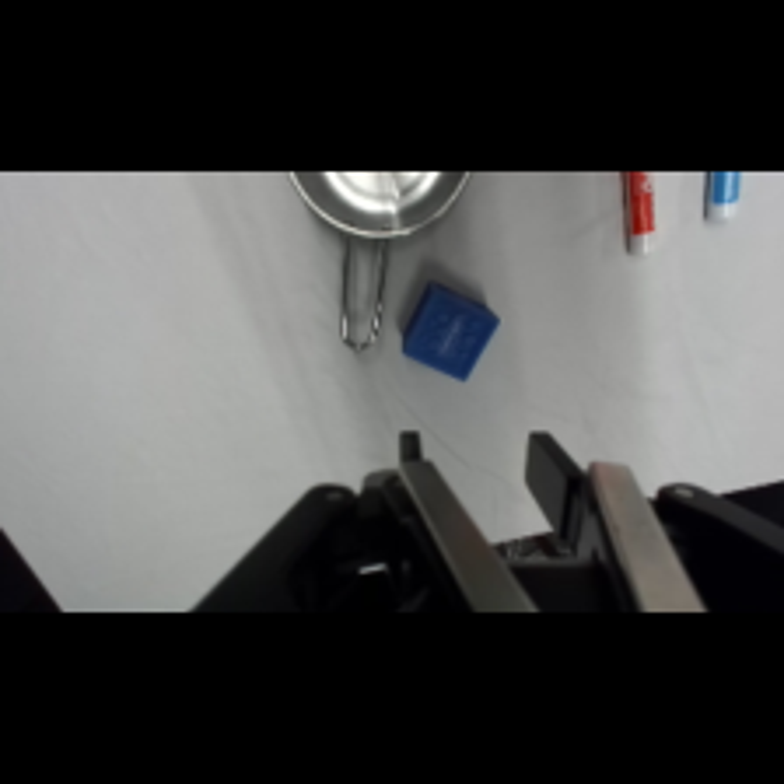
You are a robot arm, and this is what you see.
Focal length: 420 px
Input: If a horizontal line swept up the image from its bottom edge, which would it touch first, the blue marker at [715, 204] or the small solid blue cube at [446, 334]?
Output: The small solid blue cube
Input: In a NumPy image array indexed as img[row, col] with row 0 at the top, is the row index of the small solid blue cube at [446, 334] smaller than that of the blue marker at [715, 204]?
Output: No
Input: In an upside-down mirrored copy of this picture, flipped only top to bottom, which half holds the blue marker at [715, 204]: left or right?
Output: Right
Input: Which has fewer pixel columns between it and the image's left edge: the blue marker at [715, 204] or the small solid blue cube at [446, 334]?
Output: The small solid blue cube
